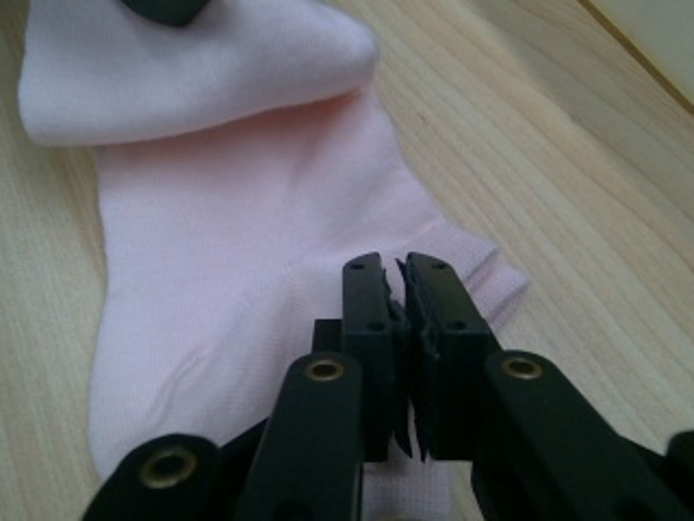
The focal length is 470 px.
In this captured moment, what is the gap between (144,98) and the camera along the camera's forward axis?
0.323 feet

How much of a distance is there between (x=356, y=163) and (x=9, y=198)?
0.308ft

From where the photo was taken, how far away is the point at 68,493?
0.10 m

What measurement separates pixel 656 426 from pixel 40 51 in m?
0.16

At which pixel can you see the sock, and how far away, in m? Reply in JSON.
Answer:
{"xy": [220, 218], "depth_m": 0.109}

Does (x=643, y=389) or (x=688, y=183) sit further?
(x=688, y=183)

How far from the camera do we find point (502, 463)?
6.3cm

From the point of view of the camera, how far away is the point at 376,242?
106 millimetres

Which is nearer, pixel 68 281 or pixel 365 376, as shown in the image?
pixel 365 376

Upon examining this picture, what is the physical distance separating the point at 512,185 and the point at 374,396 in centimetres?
9.4

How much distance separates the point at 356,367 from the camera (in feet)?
0.22

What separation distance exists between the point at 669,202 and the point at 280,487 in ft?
0.48

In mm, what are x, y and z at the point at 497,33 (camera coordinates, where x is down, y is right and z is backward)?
(-82, 54, -168)

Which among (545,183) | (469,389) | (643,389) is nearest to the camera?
(469,389)

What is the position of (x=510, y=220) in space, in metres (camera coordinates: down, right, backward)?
(-0.012, 0.047, -0.135)

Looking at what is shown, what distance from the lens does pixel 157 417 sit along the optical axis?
0.290 ft

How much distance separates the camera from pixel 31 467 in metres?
0.10

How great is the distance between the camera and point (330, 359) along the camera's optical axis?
0.226 feet
